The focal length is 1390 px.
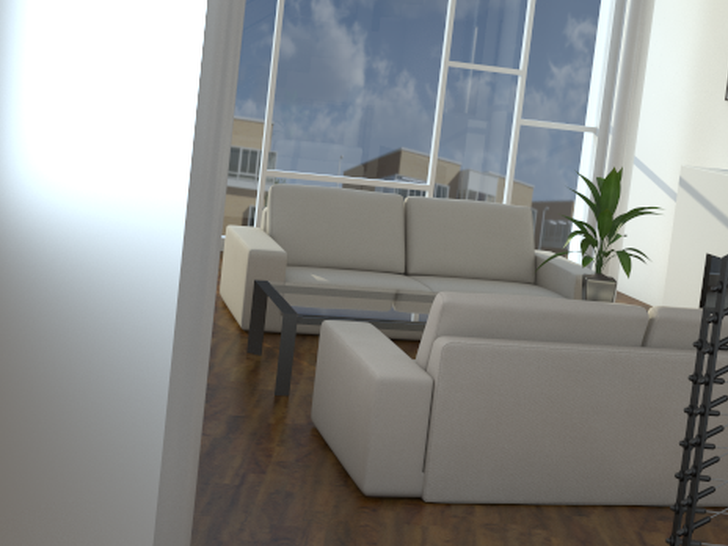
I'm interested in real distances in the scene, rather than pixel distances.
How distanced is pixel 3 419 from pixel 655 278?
23.3 feet

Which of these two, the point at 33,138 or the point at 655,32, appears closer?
the point at 33,138

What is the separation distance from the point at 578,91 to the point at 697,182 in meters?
1.93

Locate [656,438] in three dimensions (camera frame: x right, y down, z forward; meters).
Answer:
(0.83, 0.47, 3.90)

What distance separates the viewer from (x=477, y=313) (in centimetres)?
378

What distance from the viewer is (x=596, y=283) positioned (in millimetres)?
5257

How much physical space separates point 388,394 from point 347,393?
29cm

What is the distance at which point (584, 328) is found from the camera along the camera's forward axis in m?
3.87

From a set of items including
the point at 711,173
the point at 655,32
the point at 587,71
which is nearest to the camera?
the point at 711,173

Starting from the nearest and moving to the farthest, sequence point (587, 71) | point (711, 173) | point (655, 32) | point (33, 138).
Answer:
point (33, 138)
point (711, 173)
point (655, 32)
point (587, 71)

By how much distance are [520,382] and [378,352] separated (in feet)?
1.43

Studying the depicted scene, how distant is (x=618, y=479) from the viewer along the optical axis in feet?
12.8

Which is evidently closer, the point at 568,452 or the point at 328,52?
the point at 568,452

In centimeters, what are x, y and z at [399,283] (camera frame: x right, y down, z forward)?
(15, 4, 601)

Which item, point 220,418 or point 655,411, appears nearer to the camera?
point 655,411

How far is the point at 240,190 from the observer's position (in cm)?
806

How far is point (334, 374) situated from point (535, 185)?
15.0ft

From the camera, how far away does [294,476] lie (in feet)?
12.8

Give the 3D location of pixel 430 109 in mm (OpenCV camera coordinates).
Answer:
(398, -975, 8245)

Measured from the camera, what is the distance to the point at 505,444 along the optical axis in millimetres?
3790

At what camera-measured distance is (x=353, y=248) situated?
6.34 metres

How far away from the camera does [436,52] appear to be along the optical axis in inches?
323

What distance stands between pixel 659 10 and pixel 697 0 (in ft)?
1.50
